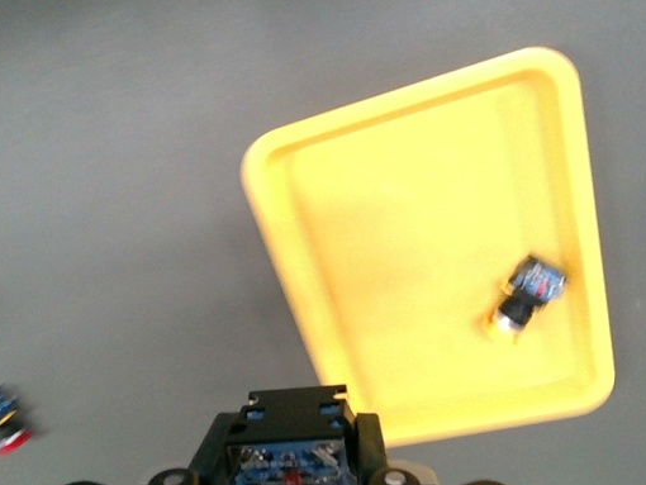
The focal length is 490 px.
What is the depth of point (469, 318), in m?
0.469
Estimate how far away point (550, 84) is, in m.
0.365
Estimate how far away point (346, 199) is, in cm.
43.6
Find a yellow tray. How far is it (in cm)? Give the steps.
Position in the image: (400, 200)
Endpoints: (294, 314), (596, 217)
Span in pixels = sqrt((596 - 294)^2 + (314 - 217)^2) = 317 px
True span: about 27.0 cm
Distance = focal length * true span / span in pixels = 490 * 27.0 / 317 = 41.7 cm
